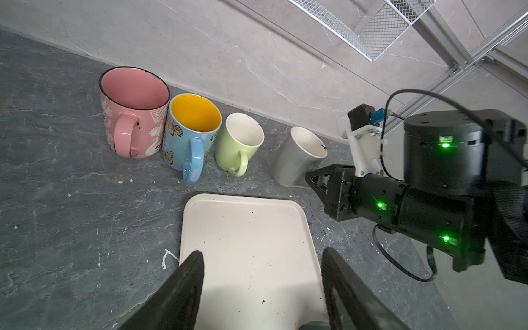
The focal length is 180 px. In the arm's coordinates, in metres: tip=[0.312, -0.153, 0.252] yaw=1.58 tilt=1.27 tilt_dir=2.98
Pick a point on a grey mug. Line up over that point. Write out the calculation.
Grey mug: pixel (297, 157)
Going straight down, the gripper lands at: (177, 314)
Gap right in the image ~ 0.130 m
Gap up in the image ~ 0.209 m
Image right, in the arm's axes = (cos(yaw), sin(yaw)) = (cos(1.58), sin(1.58)) = (-0.009, 1.000)
Image up, in the arm's axes = (-sin(yaw), cos(yaw)) = (-1.000, -0.009)
Move = gap right * image right + gap up * image up = 0.130 * (-0.009, 1.000) + 0.209 * (-1.000, -0.009) = (-0.210, 0.128) m
Target = tip + move = (0.312, -0.153) + (-0.210, 0.128) = (0.102, -0.025) m
Length of the move = sqrt((-0.210)**2 + 0.128**2) = 0.246 m
Lined up before moving (within 0.02 m)? 0.246 >= 0.02, so no
